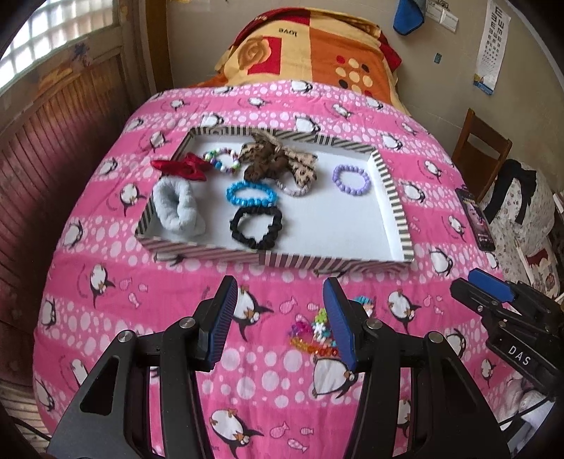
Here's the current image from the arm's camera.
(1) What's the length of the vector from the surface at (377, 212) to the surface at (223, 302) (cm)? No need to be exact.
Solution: about 28 centimeters
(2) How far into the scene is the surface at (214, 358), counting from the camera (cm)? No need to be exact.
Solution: about 7 centimeters
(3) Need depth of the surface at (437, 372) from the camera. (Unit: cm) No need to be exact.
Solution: about 5 centimeters
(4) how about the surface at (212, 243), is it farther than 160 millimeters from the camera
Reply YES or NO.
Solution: YES
